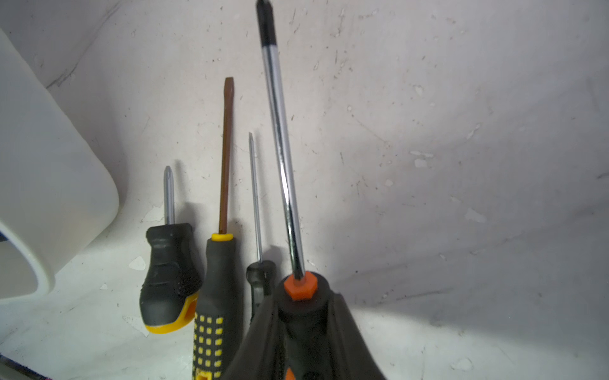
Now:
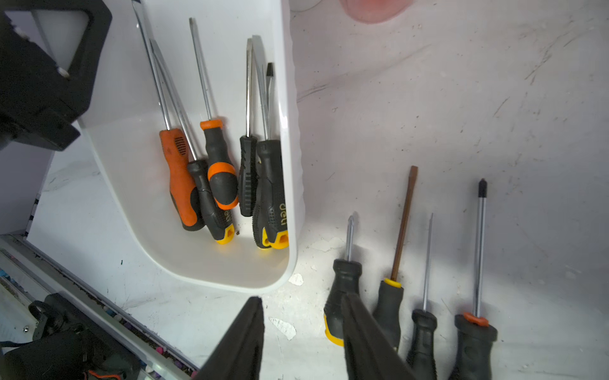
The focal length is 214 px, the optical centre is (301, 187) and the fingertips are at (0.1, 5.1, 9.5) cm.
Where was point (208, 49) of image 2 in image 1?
out of view
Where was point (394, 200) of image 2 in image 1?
[217, 130]
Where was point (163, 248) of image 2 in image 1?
out of view
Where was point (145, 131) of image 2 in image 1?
out of view
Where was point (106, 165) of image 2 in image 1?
out of view
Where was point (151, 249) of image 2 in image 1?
out of view
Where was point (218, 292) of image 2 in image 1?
[69, 303]
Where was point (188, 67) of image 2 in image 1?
out of view
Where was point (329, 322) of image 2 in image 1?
[145, 313]
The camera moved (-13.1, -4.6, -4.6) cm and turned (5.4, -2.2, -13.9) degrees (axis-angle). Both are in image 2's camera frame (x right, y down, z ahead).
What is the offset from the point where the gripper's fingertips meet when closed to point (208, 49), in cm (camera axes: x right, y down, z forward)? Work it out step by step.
In image 1: out of view, so can't triangulate
Estimated depth ≈ 18.3 cm
Right of the camera ≈ -8.0 cm
Down from the camera ≈ -11.0 cm
Offset = (right, down, depth) - fingertips = (-8.0, -11.0, 18.3) - (0.1, 5.1, 9.5) = (-8.1, -16.1, 8.8) cm
Would closing now pinch that exact spot? no
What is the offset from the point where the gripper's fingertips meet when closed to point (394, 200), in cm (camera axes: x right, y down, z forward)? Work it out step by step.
In image 1: (217, 130)
Lens distortion: small
Corrected for the turn = (217, 130) rotated by (-5.4, 2.2, 13.9) degrees = (241, 135)
Disparity in x = 241 - 394 = -153 px
Pixels from centre = 241 - 301 = -60 px
Depth = (focal length × move right - pixels from centre × move ahead) / disparity = (214 × (-13.1) - (-60) × (-4.6)) / (-153) = (-2803.4 - 276) / (-153) = -3079.4 / (-153) = 20.1 cm
Right of the camera = (x - centre x) × depth / focal length = (394 - 301) × 20.1 / 214 = 8.7 cm
Down from the camera = (y - centre y) × depth / focal length = (200 - 187) × 20.1 / 214 = 1.2 cm
Offset = (right, down, depth) - fingertips = (8.7, 1.2, 20.1) - (0.1, 5.1, 9.5) = (8.6, -3.9, 10.6) cm
Would closing now pinch that exact spot? no
